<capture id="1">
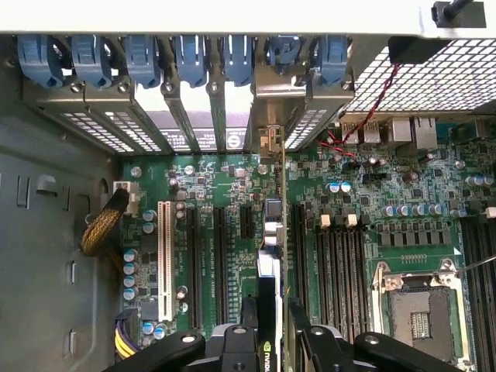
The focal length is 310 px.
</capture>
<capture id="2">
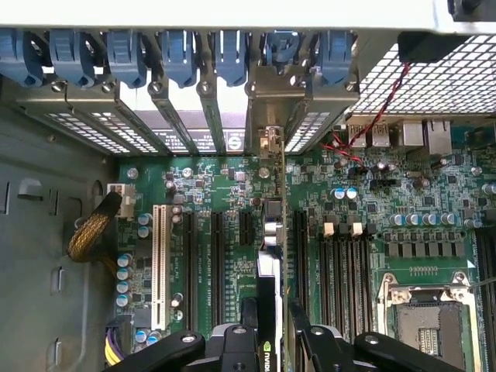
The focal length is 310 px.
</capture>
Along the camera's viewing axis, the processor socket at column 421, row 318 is 225 millimeters out.
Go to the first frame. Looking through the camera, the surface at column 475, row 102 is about 210 millimeters away.
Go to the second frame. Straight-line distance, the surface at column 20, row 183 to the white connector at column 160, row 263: 105 millimeters.
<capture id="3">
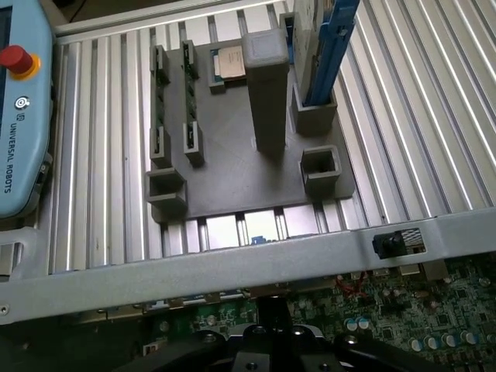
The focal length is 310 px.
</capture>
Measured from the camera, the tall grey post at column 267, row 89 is 222 millimeters away.
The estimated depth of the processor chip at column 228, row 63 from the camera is 349 millimeters.
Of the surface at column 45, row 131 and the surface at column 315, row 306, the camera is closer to the surface at column 315, row 306.
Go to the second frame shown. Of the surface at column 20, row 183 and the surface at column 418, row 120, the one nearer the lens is the surface at column 20, row 183.
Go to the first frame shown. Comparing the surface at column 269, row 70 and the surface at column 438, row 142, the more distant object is the surface at column 438, row 142.
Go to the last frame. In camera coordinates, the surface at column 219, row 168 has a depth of 323 millimeters.
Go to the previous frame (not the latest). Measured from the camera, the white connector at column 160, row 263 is 217 millimeters away.
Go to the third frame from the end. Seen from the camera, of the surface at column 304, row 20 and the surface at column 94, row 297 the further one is the surface at column 94, row 297.
